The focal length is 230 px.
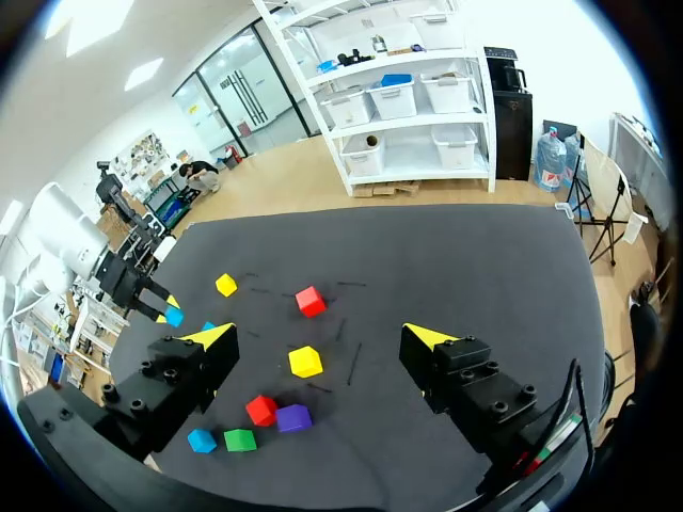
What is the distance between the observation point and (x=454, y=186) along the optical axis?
1.42m

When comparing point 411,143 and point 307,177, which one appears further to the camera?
point 307,177

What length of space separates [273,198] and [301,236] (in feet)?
6.71

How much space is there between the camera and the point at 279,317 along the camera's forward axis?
13.80 inches

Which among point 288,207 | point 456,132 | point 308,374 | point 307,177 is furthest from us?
point 307,177

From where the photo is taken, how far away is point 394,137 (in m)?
1.74

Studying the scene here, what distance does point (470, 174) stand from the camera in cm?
124.8

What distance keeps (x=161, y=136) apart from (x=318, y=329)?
17.011 ft

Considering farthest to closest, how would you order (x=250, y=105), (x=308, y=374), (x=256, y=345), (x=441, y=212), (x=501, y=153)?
1. (x=250, y=105)
2. (x=501, y=153)
3. (x=441, y=212)
4. (x=256, y=345)
5. (x=308, y=374)

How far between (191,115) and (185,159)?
1014mm

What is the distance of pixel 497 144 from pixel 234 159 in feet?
14.53

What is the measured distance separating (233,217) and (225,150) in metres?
2.66

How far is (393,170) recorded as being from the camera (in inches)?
60.54

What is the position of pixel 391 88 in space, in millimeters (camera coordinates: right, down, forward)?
(373, -938, 1034)

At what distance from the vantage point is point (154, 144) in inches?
127.76

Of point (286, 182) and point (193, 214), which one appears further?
point (193, 214)

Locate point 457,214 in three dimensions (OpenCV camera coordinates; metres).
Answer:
(0.229, -0.059, 0.347)

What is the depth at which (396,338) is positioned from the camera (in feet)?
0.85

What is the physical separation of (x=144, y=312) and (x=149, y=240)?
8.140 ft

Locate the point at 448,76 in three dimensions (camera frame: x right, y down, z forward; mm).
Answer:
(721, -1022, 893)

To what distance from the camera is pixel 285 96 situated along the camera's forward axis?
9.772 feet

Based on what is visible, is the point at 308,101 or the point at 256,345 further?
the point at 308,101

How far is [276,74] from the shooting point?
2603 millimetres
